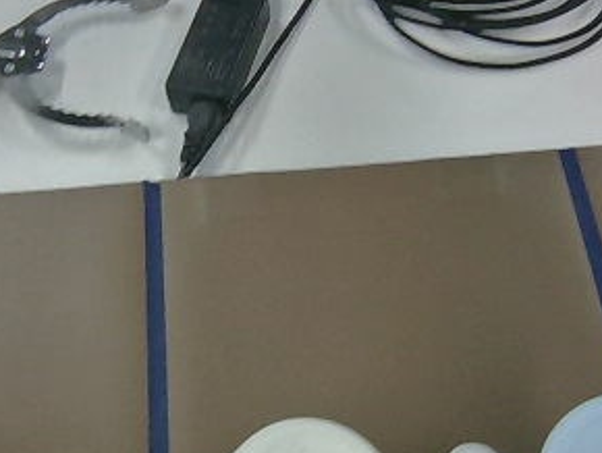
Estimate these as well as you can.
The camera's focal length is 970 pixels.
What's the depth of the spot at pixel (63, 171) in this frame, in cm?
65.5
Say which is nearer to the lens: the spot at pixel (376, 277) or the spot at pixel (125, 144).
spot at pixel (376, 277)
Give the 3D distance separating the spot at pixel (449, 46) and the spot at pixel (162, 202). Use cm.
26.6
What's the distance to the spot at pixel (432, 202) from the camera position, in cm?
53.9
